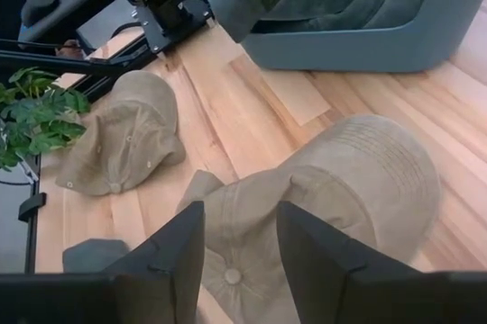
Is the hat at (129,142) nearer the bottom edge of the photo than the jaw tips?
No.
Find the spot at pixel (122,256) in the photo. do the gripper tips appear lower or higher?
Higher.
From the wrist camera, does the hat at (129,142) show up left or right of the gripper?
Left.
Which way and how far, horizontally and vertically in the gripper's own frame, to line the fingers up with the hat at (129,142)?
Left by 0.131 metres, down by 0.059 metres.
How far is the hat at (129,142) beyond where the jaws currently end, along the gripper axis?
0.293 metres.
